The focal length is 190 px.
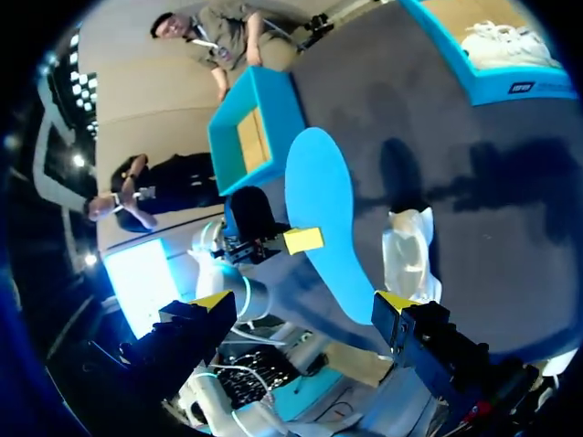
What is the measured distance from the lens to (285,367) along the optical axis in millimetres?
1024

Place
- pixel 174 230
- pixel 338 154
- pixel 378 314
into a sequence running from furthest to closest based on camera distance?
pixel 174 230 > pixel 338 154 > pixel 378 314

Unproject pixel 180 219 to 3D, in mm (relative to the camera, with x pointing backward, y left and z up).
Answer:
(-1663, 1088, -6)

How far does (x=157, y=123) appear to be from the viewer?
166.0 cm

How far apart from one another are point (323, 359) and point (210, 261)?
8.668ft

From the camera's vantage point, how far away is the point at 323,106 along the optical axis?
432mm

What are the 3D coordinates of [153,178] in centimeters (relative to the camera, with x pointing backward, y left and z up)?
(-113.3, 102.7, 29.8)

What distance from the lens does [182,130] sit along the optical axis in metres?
1.853

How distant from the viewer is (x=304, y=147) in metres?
0.208

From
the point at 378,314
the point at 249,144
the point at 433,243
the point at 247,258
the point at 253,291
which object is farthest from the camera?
the point at 249,144

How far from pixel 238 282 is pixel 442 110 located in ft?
1.836

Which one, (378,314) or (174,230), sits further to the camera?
(174,230)

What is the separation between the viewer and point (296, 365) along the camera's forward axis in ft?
3.466

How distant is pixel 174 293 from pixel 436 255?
6.258ft

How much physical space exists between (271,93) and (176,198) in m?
1.197

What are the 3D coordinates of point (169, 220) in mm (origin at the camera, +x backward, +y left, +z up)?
(-1590, 1178, -14)

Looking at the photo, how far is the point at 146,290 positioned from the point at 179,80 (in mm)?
2151

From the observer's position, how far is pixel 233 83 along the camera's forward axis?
3.531 feet

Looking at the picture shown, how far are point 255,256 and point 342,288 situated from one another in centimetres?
12.8

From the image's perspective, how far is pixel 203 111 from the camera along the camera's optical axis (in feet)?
6.671

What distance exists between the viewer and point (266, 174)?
0.523 metres

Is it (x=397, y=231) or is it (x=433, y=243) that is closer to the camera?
(x=397, y=231)

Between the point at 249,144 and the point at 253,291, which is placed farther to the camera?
the point at 249,144
